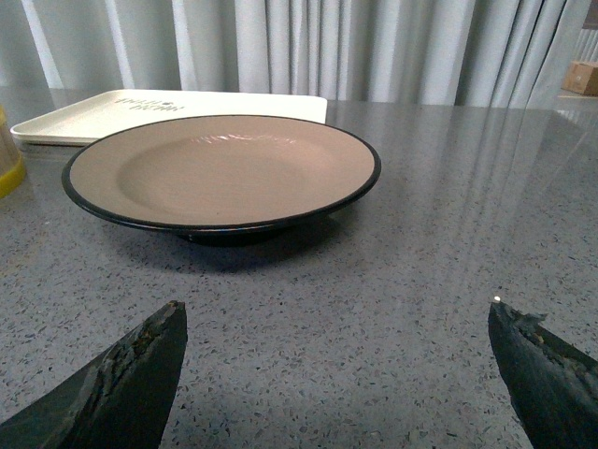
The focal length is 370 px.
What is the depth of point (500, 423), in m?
0.153
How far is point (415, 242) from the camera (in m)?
0.273
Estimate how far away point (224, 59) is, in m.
0.705
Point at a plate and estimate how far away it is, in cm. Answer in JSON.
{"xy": [217, 175], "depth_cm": 31.7}
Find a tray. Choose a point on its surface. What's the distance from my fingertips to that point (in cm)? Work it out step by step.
Where the fingertips would meet: at (328, 312), depth: about 10.0 cm
Tray: at (108, 112), depth: about 58.5 cm
Forward = object depth - fingertip depth = 58.5 - 10.0 = 48.5 cm
Right of the fingertips: about -31.0 cm
Down from the fingertips: about -20.7 cm
Straight-line distance = sqrt(forward^2 + right^2 + down^2) = sqrt(48.5^2 + (-31.0)^2 + (-20.7)^2) = 61.2 cm
